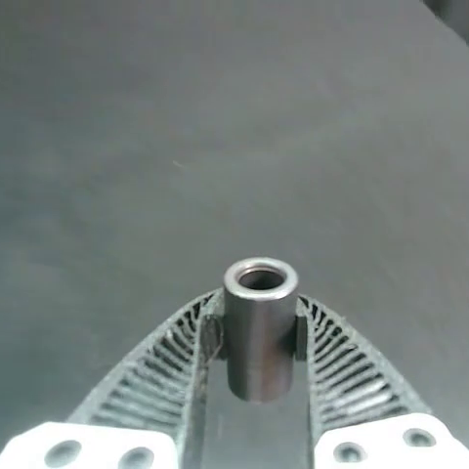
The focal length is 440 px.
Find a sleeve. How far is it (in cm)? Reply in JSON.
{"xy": [259, 302], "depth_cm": 11.3}
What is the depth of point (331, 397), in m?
0.09
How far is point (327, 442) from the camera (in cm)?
7.5
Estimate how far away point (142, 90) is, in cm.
27.0
